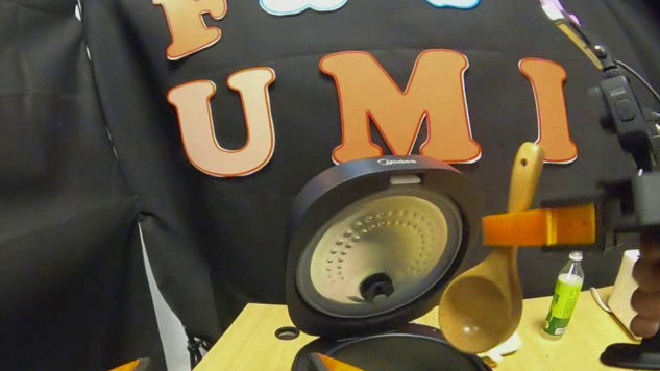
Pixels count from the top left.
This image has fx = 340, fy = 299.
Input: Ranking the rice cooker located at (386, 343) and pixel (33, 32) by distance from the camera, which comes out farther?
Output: Pixel (33, 32).
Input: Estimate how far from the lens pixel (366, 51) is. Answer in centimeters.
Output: 76.9 centimeters.
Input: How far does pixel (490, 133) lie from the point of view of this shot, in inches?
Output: 29.8 inches.
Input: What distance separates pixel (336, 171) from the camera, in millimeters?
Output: 323 millimeters.
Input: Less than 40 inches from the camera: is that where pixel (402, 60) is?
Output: Yes.
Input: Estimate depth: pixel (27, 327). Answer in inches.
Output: 16.9 inches.
